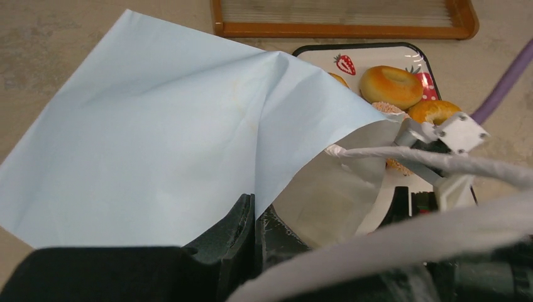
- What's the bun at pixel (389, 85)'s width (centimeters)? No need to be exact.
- Around 10 centimeters
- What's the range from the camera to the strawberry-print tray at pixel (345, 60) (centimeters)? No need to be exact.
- Around 46 centimeters
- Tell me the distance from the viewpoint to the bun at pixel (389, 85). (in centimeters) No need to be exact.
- Around 40 centimeters
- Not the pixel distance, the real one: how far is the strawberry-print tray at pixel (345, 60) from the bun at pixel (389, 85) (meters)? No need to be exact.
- Around 0.09 meters
